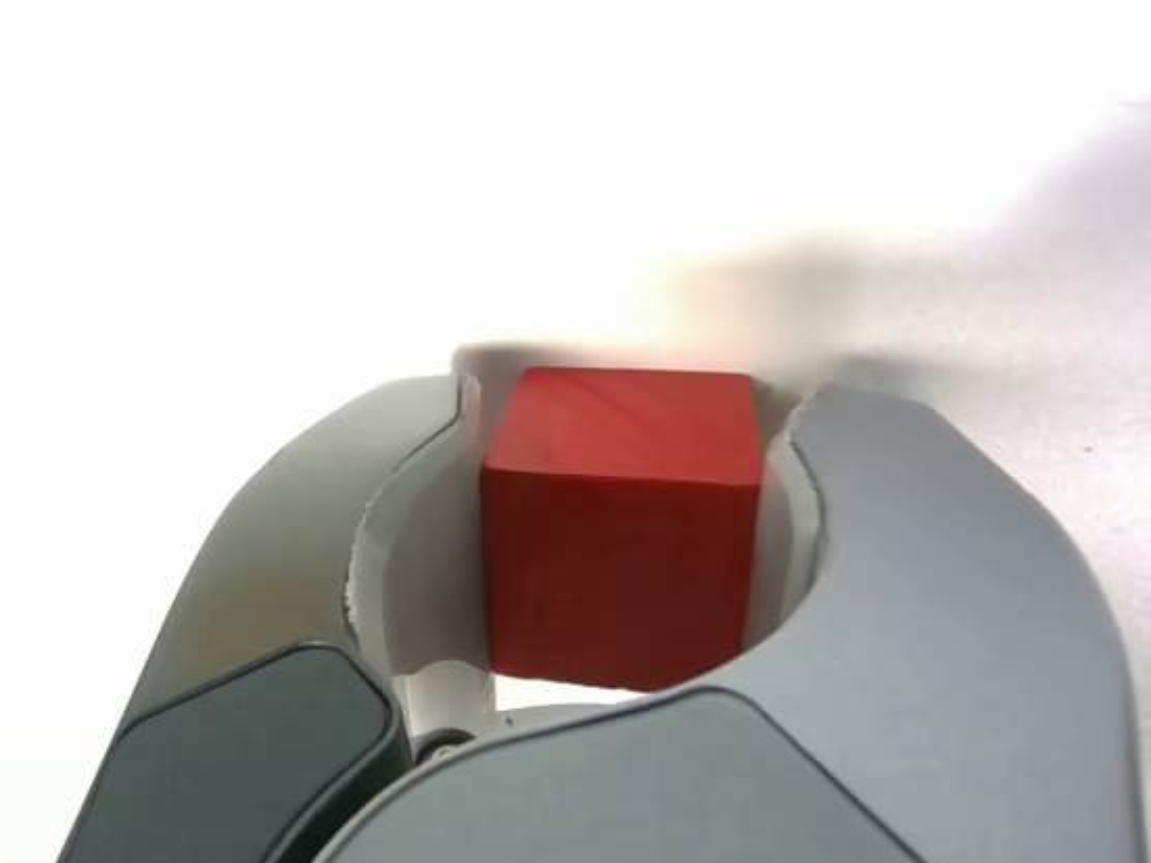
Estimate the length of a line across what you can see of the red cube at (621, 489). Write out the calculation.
True size ≈ 5.4 cm
Endpoints: (614, 685), (626, 368)
Size in the image = √((626 − 614)² + (685 − 368)²) = 317 px
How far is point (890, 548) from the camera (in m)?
0.074
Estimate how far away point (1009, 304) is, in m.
0.128
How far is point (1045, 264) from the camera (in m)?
0.125
